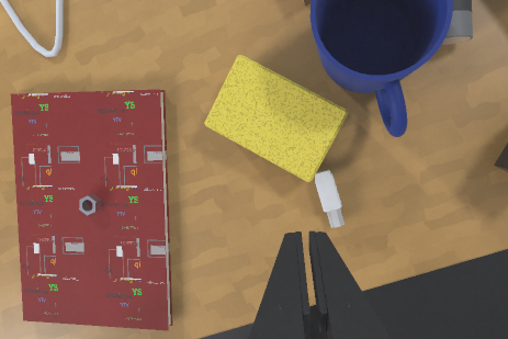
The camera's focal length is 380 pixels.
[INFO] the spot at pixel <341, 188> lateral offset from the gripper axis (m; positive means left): -0.047
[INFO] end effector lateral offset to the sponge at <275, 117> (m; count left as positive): 0.009
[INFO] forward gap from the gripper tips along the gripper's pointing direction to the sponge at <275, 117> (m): 0.165
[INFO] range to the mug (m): 0.311
